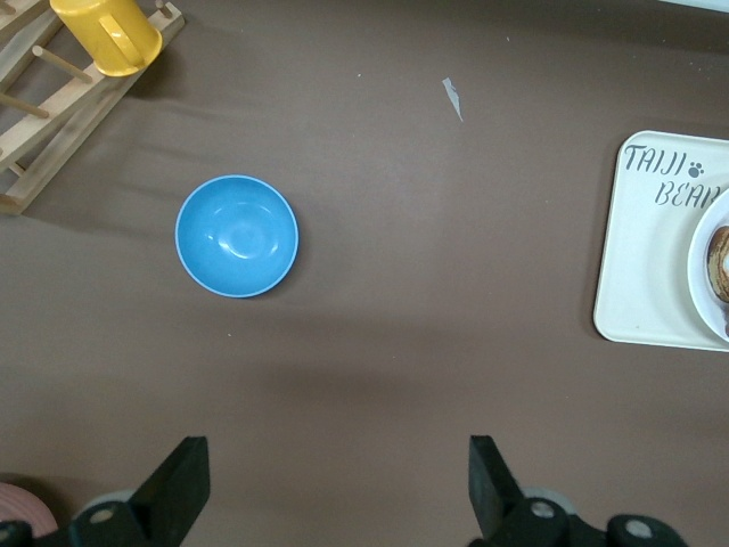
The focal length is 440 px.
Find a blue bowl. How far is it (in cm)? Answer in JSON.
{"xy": [236, 230], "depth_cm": 51.8}
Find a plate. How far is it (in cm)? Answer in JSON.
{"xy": [712, 310], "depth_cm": 56.9}
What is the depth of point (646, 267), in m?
0.56
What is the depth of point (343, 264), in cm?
54.3
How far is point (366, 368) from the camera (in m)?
0.56
